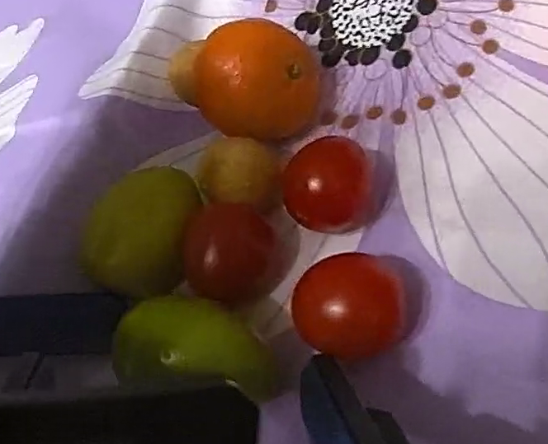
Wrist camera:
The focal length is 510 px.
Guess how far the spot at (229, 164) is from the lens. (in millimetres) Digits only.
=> 154
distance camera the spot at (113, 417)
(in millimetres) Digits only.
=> 66
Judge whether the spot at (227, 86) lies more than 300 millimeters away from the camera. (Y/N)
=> N
